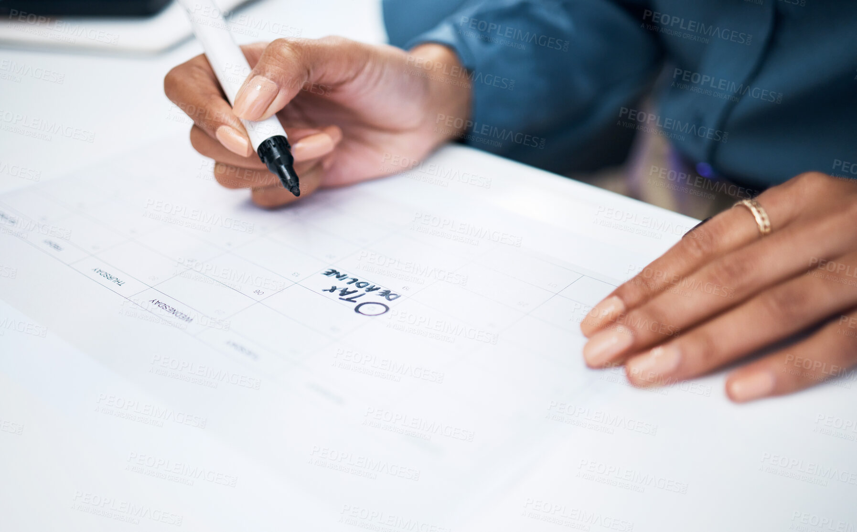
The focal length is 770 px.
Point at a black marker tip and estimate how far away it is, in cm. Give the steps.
Location: (280, 162)
Edge pixels: (267, 139), (298, 195)
Apparent size = sqrt((298 - 267)^2 + (195 - 139)^2) = 64 px
Actual size ≈ 2.3 cm
Distance from the camera = focal length * actual size / apparent size = 770 * 2.3 / 64 = 27.7 cm
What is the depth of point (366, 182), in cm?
32.8
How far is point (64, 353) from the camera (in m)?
0.233
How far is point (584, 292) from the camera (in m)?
0.260
